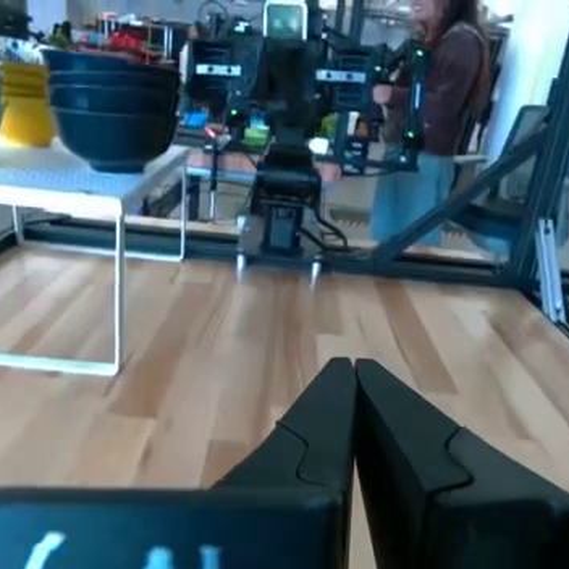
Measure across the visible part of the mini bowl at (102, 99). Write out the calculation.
Real size: about 10.5 cm
Edges: (50, 98), (176, 102)
Apparent size = sqrt((176 - 50)^2 + (102 - 98)^2) = 126 px
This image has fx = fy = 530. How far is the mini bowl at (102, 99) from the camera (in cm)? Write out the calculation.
Depth = focal length * real size / apparent size = 530 * 10.5 / 126 = 44.2 cm
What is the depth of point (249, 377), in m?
0.478
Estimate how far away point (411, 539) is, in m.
0.068
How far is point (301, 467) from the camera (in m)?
0.062
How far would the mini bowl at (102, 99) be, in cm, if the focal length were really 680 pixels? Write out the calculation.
Depth = focal length * real size / apparent size = 680 * 10.5 / 126 = 56.7 cm
